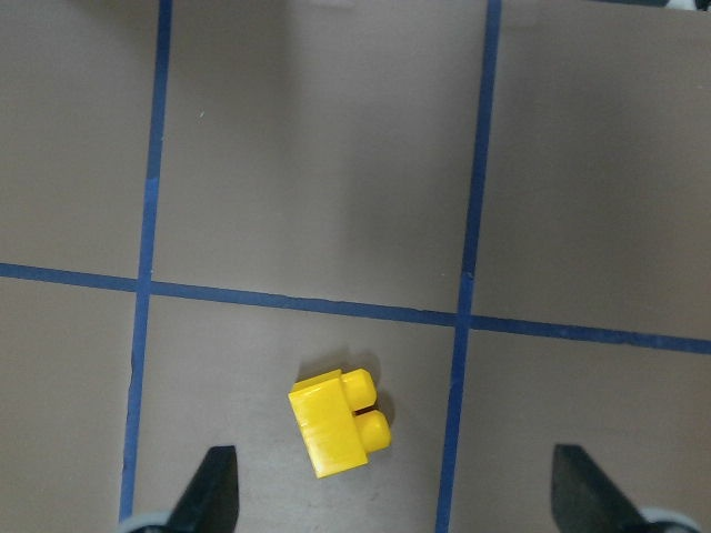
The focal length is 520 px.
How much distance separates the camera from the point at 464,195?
0.375 meters

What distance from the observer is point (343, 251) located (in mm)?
379

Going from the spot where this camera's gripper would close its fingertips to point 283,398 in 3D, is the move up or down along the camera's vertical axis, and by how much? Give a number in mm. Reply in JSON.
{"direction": "down", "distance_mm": 39}

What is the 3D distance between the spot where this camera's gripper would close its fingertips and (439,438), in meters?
0.236

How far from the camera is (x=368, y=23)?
1.226ft

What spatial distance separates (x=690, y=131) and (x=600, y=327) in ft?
0.506

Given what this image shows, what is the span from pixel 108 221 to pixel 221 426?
0.176 meters

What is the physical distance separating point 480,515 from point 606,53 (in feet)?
1.145

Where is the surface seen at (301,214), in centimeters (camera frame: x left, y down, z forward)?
(4.2, -4.0, 38.0)

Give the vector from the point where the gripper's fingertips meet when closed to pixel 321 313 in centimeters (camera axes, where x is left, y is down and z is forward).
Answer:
(4.0, -2.4, 22.1)

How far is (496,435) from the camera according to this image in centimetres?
38.0

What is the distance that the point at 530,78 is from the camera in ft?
1.217

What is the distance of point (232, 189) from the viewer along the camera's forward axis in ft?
1.250

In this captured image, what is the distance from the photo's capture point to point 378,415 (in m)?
0.363

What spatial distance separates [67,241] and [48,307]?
0.052 meters

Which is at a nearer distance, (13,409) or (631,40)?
(631,40)

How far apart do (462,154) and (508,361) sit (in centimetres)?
15.5

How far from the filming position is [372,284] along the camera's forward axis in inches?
14.94

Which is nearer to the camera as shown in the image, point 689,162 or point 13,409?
point 689,162

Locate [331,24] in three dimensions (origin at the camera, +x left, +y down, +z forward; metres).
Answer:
(0.020, -0.177, 0.375)

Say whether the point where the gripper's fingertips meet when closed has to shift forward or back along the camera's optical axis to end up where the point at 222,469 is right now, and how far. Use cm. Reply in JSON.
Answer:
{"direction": "back", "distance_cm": 3.1}

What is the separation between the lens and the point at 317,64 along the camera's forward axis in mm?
376

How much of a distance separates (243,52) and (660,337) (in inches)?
14.47

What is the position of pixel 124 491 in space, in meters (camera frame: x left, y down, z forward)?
(0.178, 0.170, 0.391)
